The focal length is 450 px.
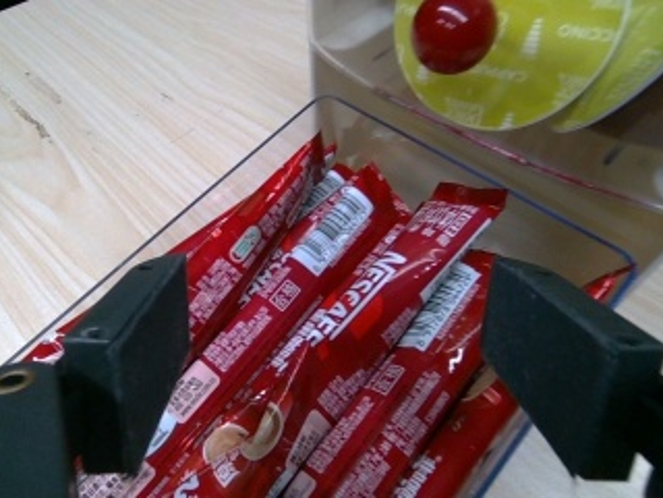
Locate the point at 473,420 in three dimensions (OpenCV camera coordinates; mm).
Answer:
(35, 42, 115)

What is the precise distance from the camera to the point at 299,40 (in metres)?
0.35

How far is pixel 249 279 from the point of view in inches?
5.74

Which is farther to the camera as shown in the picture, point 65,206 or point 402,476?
point 65,206

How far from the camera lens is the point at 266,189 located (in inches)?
6.00

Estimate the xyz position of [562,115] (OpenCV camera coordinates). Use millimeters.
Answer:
(56, -33, 115)

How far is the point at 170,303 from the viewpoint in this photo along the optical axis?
84mm

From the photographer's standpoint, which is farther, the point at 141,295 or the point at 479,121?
the point at 479,121

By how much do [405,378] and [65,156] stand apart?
0.843 feet

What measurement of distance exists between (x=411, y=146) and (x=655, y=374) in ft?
0.35

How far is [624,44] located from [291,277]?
0.334 ft

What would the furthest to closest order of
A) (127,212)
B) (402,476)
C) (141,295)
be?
(127,212) → (402,476) → (141,295)

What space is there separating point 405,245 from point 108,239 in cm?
17.1

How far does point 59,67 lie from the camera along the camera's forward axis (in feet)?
1.08

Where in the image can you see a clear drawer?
(195, 212)

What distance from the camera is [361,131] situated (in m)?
0.17

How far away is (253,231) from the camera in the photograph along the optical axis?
0.15m

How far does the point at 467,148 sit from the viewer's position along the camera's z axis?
0.470 ft
